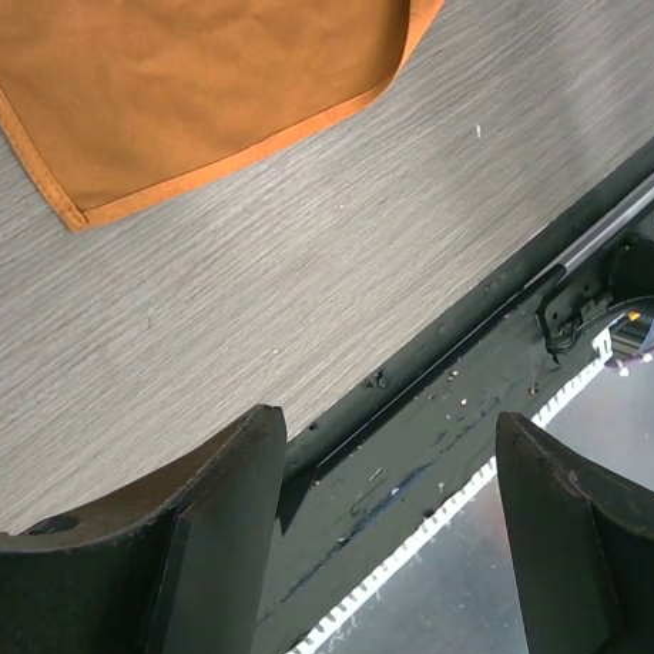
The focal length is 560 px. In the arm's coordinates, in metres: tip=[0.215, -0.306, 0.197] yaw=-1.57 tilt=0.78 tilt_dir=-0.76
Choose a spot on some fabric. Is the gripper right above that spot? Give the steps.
Fabric: pixel (131, 103)
Spot straight below the gripper: (193, 281)
Gap right in the picture: about -0.019 m
Gap up in the picture: about 0.085 m
Picture right, in the arm's axes = (cos(yaw), sin(yaw)) = (cos(-1.57), sin(-1.57)) = (0.001, -1.000)
Picture up, in the arm's axes = (-sin(yaw), cos(yaw)) = (1.000, 0.001)
Move = gap right * picture right + gap up * picture up = -0.019 * (0.001, -1.000) + 0.085 * (1.000, 0.001) = (0.085, 0.019) m
Target = tip + move = (0.215, -0.306) + (0.085, 0.019) = (0.300, -0.287) m
Length of the move = sqrt(0.085^2 + 0.019^2) = 0.087 m
Lined up (within 0.02 m)? 0.087 >= 0.02, so no
